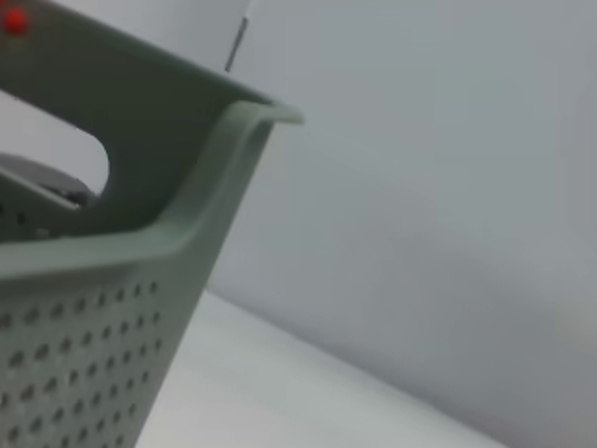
**Question:** Please tell me whether the surface at [281, 443] or the surface at [488, 201] is farther from the camera. Reply in plain English.
**Answer:** Of the surface at [281, 443] and the surface at [488, 201], the camera is farther from the surface at [488, 201].

**Question:** How much is the distance from the surface at [398, 82] to the surface at [519, 38]? Reply in plain English.
**Answer:** The Euclidean distance from the surface at [398, 82] to the surface at [519, 38] measures 9.3 cm.

**Question:** The surface at [477, 4] — depth? Reply in plain English.
**Answer:** Along the camera's viewing axis, the surface at [477, 4] is 81.9 cm out.

**Question:** how far away is the surface at [281, 443] from the surface at [424, 175]
Reply in plain English.
**Answer:** From the surface at [424, 175] to the surface at [281, 443] it is 27.9 cm.

**Question:** Need depth of the surface at [398, 82] from the camera. Reply in plain English.
**Answer:** Seen from the camera, the surface at [398, 82] lies at a depth of 83.9 cm.

**Question:** Is the surface at [151, 339] out past 60 cm from the camera?
**Answer:** no

